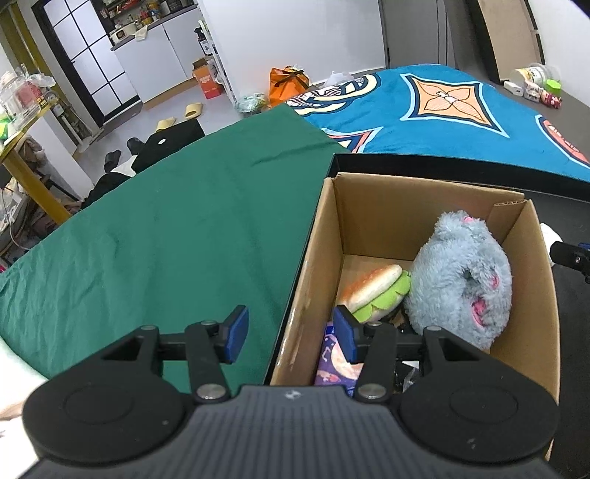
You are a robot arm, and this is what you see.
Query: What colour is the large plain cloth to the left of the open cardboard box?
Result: The large plain cloth is dark green.
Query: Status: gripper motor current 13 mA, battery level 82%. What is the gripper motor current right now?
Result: The gripper motor current is 13 mA.
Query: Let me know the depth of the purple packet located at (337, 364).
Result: 17.2 cm
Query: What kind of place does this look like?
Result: An indoor room in a home
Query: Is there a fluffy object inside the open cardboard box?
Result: Yes, there is a fluffy object inside the open box.
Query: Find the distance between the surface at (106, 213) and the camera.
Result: 44.4 cm
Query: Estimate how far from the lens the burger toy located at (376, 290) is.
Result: 17.0 cm
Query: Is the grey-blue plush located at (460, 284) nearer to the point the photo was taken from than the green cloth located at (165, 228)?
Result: Yep
